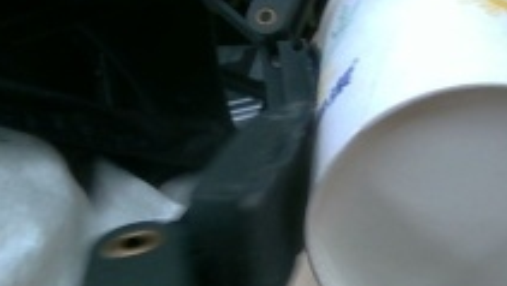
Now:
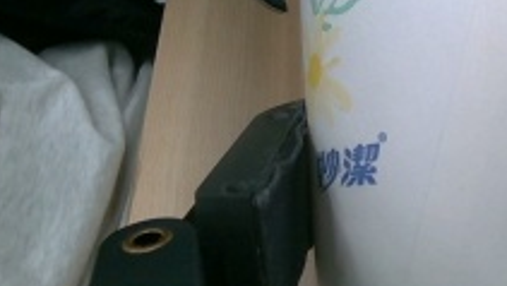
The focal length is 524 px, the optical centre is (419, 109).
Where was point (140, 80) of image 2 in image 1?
hidden
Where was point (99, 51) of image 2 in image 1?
hidden
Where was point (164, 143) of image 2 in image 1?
hidden
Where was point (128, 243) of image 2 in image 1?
on the gripper
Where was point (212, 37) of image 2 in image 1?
hidden
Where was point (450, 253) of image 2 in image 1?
out of view
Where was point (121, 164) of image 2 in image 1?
out of view
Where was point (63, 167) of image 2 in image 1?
out of view
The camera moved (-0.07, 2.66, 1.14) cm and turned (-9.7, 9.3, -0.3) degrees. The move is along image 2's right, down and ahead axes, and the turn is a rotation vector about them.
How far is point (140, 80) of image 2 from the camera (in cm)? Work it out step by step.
Match in image 1: hidden, so can't triangulate
Depth by eye ≈ 30.2 cm
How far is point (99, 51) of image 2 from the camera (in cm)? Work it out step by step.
Match in image 1: hidden, so can't triangulate
Depth by eye ≈ 30.2 cm
